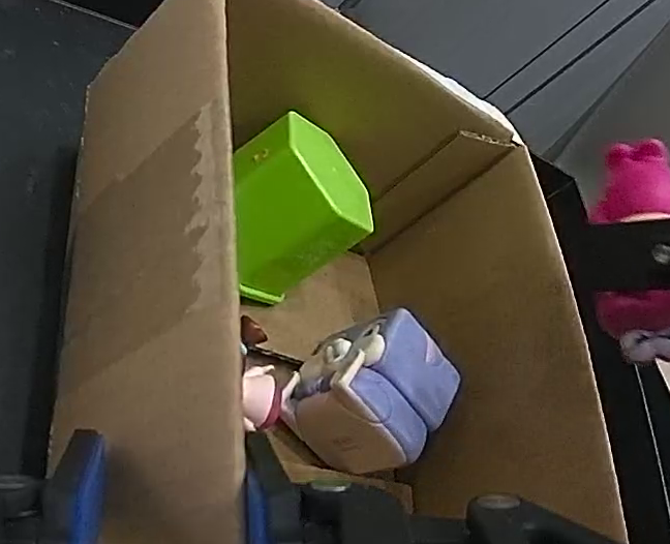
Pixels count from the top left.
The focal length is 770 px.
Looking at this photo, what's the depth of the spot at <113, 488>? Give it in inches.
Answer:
5.9 in
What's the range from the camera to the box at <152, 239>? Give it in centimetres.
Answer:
17.3 cm
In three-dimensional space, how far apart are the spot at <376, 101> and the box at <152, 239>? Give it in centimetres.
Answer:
14.1 cm
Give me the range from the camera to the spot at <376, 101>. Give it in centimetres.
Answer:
28.7 cm
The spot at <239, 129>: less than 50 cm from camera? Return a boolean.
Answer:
true
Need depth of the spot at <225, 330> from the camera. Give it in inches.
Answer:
5.6 in
